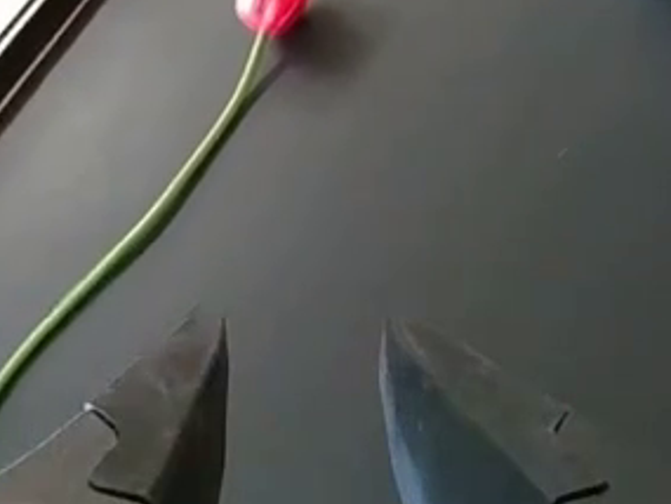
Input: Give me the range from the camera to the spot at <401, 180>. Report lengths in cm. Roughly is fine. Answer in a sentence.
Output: The spot at <401, 180> is at a depth of 29 centimetres.
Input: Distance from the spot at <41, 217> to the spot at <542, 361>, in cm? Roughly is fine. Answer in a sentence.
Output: Going straight from the spot at <542, 361> to the spot at <41, 217> covers 23 centimetres.
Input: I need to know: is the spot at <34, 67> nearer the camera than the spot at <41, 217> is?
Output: No
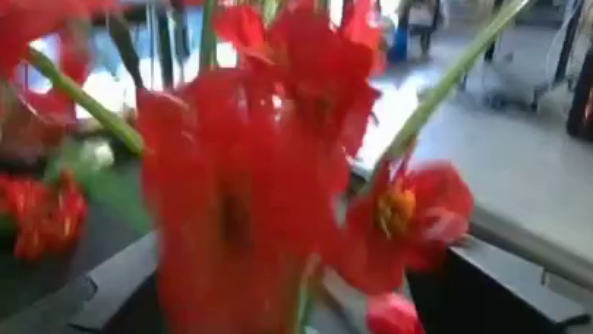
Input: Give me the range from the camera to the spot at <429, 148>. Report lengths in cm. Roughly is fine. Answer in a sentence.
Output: The spot at <429, 148> is at a depth of 272 centimetres.
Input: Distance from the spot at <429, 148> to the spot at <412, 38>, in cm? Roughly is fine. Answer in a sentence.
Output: Going straight from the spot at <412, 38> to the spot at <429, 148> covers 179 centimetres.
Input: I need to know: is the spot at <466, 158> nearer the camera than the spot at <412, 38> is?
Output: Yes
